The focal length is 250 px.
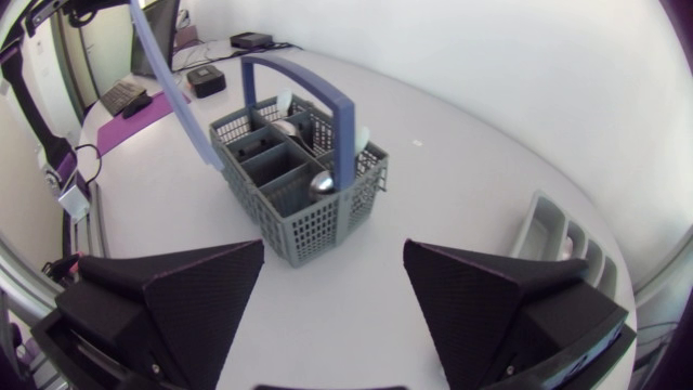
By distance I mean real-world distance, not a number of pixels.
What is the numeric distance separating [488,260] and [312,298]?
25.8 cm

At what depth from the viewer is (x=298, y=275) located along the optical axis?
299 mm

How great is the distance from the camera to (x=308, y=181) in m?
0.296

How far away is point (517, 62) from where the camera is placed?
45.1cm

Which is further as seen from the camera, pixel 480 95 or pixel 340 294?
pixel 480 95

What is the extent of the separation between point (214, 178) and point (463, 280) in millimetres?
436

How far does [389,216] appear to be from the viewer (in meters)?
0.371

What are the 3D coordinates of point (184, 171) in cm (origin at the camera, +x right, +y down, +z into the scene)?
(-30.0, -2.1, 42.1)

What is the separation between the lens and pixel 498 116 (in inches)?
22.52

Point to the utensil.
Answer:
(323, 184)

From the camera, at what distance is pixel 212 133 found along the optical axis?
0.316 meters

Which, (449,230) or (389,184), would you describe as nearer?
(449,230)

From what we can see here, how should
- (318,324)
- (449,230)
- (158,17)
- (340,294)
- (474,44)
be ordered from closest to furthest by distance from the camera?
(318,324), (340,294), (449,230), (474,44), (158,17)

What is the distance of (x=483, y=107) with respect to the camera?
59.5cm

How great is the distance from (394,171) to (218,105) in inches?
19.67

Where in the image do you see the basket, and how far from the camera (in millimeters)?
(309, 211), 233 millimeters

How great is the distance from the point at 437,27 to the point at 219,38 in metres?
1.600

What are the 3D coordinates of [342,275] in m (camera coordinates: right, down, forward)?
(0.008, 0.120, 0.302)

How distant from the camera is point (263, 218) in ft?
0.887
